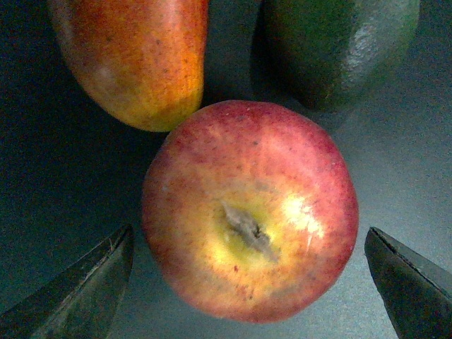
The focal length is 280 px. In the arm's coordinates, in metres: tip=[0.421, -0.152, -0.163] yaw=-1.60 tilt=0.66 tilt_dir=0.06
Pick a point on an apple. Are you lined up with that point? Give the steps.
Apple: at (251, 212)
Where the gripper would land, going straight down: (248, 236)
Gap right in the picture ≈ 0.000 m
Gap up in the picture ≈ 0.009 m
Picture right, in the arm's axes = (cos(yaw), sin(yaw)) = (cos(-1.60), sin(-1.60)) = (-0.029, -1.000)
Picture up, in the arm's axes = (-sin(yaw), cos(yaw)) = (1.000, -0.029)
Move = gap right × picture right + gap up × picture up = 0.000 × (-0.029, -1.000) + 0.009 × (1.000, -0.029) = (0.009, 0.000) m
Target = tip + move = (0.421, -0.152) + (0.009, 0.000) = (0.430, -0.152) m
Distance to move = √(0.009² + 0.000²) = 0.009 m
Lined up (within 0.02 m)? 0.009 < 0.02, so yes
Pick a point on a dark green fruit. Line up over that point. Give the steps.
Dark green fruit: at (339, 46)
Where the gripper would land, going straight down: (248, 236)
Gap right in the picture ≈ 0.031 m
Gap up in the picture ≈ 0.067 m
Picture right, in the arm's axes = (cos(yaw), sin(yaw)) = (cos(-1.60), sin(-1.60)) = (-0.029, -1.000)
Picture up, in the arm's axes = (-sin(yaw), cos(yaw)) = (1.000, -0.029)
Move = gap right × picture right + gap up × picture up = 0.031 × (-0.029, -1.000) + 0.067 × (1.000, -0.029) = (0.066, -0.033) m
Target = tip + move = (0.421, -0.152) + (0.066, -0.033) = (0.487, -0.185) m
Distance to move = √(0.066² + (-0.033)²) = 0.074 m
Already lined up (within 0.02 m)? 0.074 ≥ 0.02, so no
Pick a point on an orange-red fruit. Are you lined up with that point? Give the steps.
Orange-red fruit: at (138, 60)
Where the gripper would land, going straight down: (248, 236)
Gap right in the picture ≈ -0.040 m
Gap up in the picture ≈ 0.061 m
Picture right, in the arm's axes = (cos(yaw), sin(yaw)) = (cos(-1.60), sin(-1.60)) = (-0.029, -1.000)
Picture up, in the arm's axes = (-sin(yaw), cos(yaw)) = (1.000, -0.029)
Move = gap right × picture right + gap up × picture up = -0.040 × (-0.029, -1.000) + 0.061 × (1.000, -0.029) = (0.062, 0.038) m
Target = tip + move = (0.421, -0.152) + (0.062, 0.038) = (0.483, -0.114) m
Distance to move = √(0.062² + 0.038²) = 0.073 m
Lined up (within 0.02 m)? 0.073 ≥ 0.02, so no
